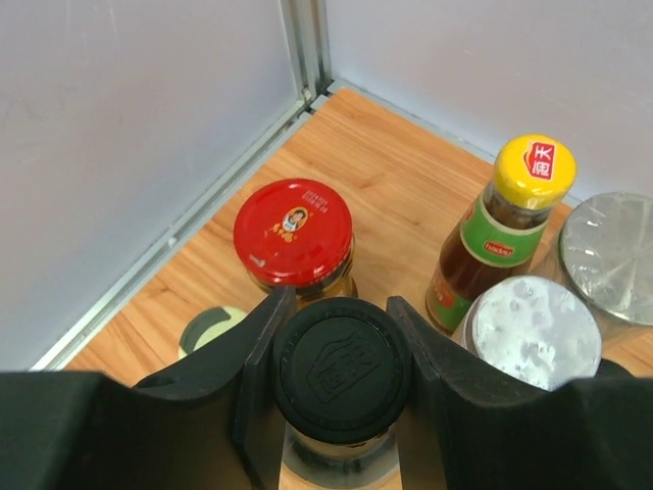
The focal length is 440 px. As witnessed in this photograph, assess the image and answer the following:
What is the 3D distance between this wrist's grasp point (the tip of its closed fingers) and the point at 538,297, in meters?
0.103

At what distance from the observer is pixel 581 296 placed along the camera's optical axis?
0.195m

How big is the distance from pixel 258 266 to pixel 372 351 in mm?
144

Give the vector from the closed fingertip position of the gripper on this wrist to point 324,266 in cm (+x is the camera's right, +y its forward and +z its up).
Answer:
(-0.5, 8.1, 0.9)

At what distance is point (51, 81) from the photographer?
0.288 meters

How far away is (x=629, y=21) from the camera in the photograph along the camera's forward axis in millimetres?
265

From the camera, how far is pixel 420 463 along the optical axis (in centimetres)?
8.7

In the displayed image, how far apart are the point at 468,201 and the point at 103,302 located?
1.163ft

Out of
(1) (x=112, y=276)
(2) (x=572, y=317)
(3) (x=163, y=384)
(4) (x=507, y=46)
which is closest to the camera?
(3) (x=163, y=384)

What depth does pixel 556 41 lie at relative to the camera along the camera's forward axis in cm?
30.4

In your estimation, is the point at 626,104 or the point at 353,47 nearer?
the point at 626,104

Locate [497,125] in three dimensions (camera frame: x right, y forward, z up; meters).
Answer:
(0.159, 0.402, 0.111)

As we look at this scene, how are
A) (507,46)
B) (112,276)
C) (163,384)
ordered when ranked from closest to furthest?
(163,384) → (507,46) → (112,276)

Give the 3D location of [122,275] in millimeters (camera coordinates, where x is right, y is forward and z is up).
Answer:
(-198, 436, -30)

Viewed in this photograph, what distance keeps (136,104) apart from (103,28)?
63 mm

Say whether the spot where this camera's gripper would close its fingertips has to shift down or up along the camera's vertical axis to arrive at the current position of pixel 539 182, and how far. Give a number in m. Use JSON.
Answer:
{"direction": "up", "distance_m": 0.046}

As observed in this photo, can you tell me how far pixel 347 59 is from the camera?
18.40 inches

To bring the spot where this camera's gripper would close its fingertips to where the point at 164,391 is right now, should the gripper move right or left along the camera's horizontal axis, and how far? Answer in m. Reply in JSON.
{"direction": "left", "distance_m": 0.030}

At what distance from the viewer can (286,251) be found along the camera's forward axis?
0.233 meters

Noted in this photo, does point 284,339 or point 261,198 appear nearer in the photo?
point 284,339

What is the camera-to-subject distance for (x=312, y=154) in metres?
0.431

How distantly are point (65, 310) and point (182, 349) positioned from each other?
22.3cm

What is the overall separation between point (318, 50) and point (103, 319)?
0.344 m

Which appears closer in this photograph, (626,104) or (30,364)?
(626,104)

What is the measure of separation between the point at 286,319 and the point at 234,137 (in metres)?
0.371

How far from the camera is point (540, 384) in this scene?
18.0 centimetres

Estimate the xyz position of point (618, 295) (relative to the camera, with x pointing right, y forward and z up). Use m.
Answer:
(0.131, 0.190, -0.023)
